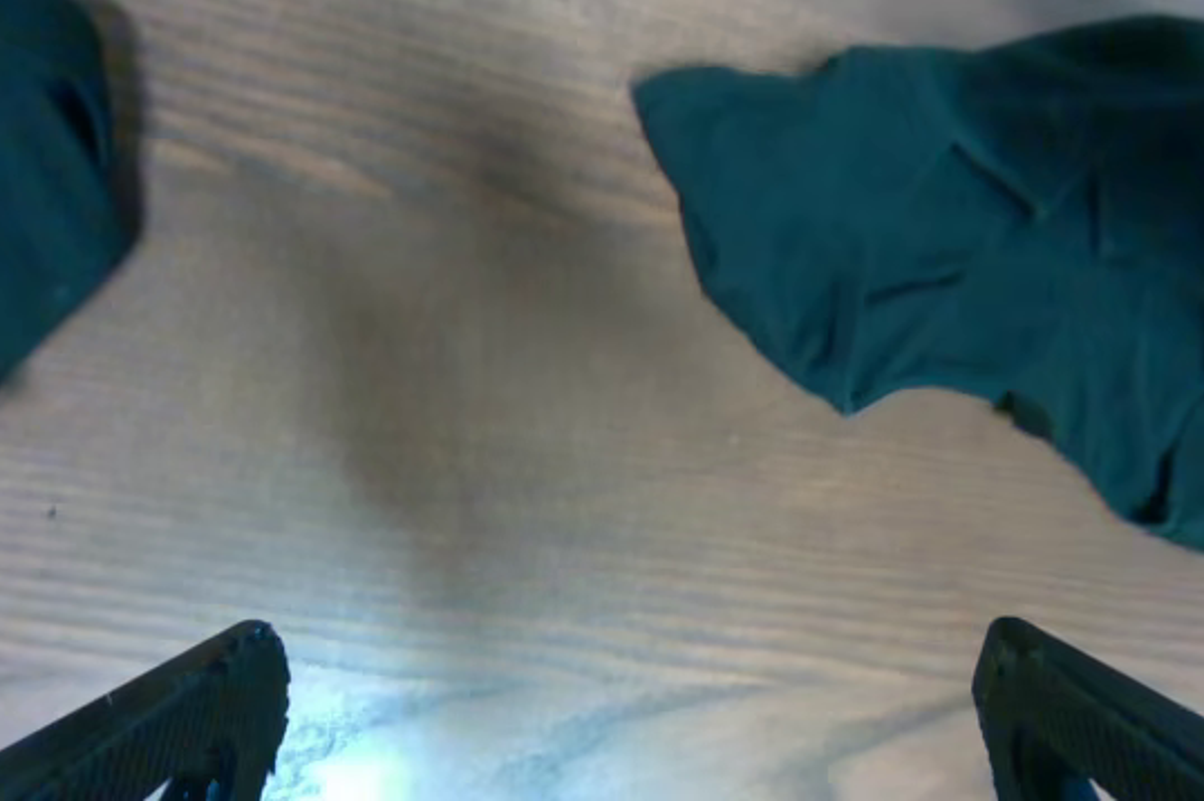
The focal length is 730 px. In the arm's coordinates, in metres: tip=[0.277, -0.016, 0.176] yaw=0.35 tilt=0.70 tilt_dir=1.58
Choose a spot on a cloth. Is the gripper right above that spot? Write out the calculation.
Cloth: pixel (14, 240)
Where the gripper would land: (480, 584)
Offset right in the picture ~ -0.152 m
Offset up in the picture ~ 0.106 m
Picture right, in the arm's axes = (cos(yaw), sin(yaw)) = (cos(0.35), sin(0.35)) = (0.939, 0.343)
Picture up, in the arm's axes = (-sin(yaw), cos(yaw)) = (-0.343, 0.939)
Move = offset right * picture right + offset up * picture up = -0.152 * (0.939, 0.343) + 0.106 * (-0.343, 0.939) = (-0.179, 0.047) m
New position = tip + move = (0.277, -0.016) + (-0.179, 0.047) = (0.098, 0.031) m
Length of the move = sqrt((-0.179)**2 + 0.047**2) = 0.185 m
Lined up (within 0.02 m)? 0.185 >= 0.02, so no
